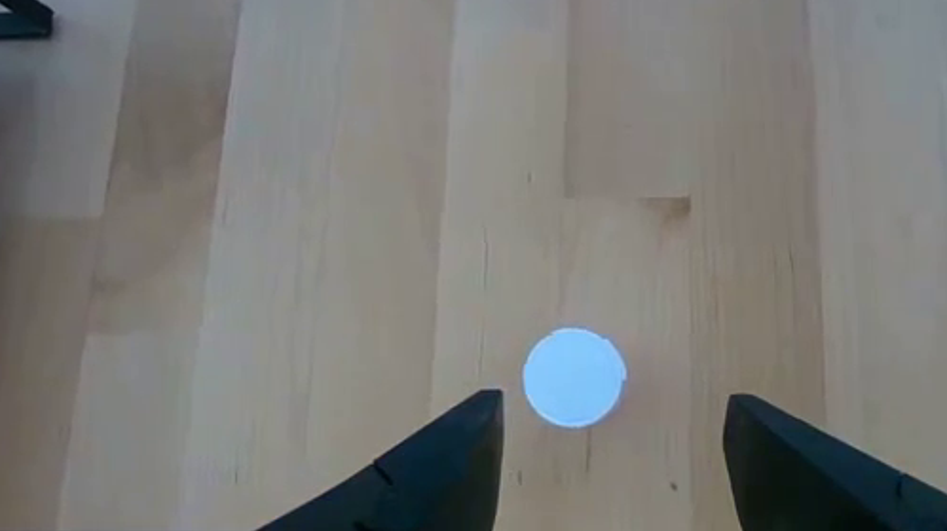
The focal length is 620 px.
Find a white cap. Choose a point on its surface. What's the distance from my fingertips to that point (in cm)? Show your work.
Where the fingertips would meet: pixel (618, 424), depth ≈ 11.0 cm
White cap: pixel (575, 370), depth ≈ 16.3 cm
Ahead = object depth - fingertip depth = 16.3 - 11.0 = 5.3 cm
Right of the fingertips ≈ -0.6 cm
Down from the fingertips ≈ -0.5 cm
Total distance = sqrt(ahead^2 + right^2 + down^2) = sqrt(5.3^2 + (-0.6)^2 + (-0.5)^2) = 5.4 cm
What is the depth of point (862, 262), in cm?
22.2
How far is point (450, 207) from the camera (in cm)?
23.7
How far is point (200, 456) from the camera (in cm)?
22.8
